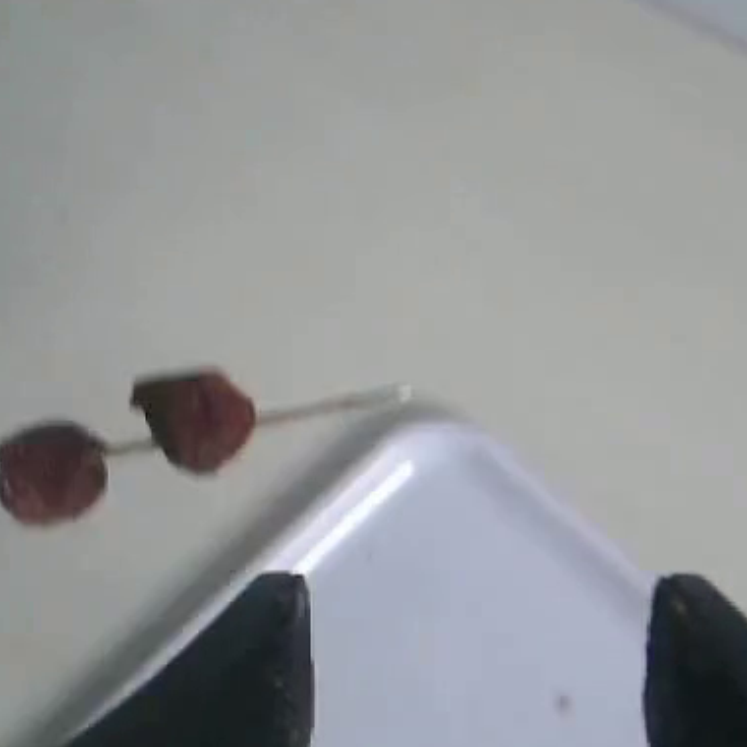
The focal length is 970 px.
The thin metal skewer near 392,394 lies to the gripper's left.
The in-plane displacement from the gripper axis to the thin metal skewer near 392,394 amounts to 3.0 centimeters to the left and 6.7 centimeters down.
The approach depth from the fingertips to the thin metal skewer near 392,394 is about 24.9 centimeters.
